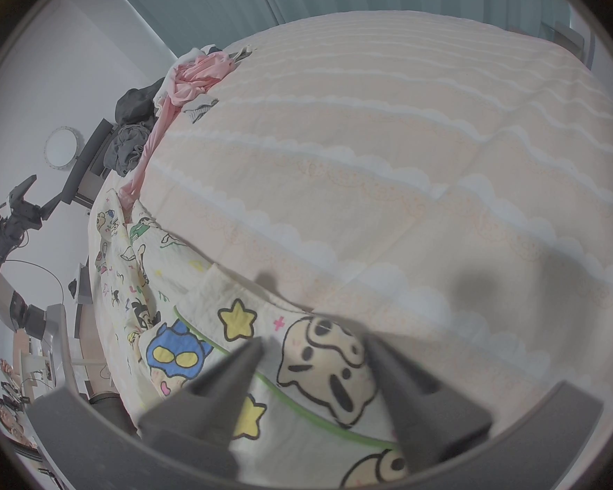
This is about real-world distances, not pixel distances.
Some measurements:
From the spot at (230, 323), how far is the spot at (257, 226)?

7.3 cm

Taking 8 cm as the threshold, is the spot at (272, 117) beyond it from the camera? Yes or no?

yes

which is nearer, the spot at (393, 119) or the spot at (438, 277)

the spot at (438, 277)

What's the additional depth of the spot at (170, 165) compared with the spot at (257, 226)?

10.7 cm

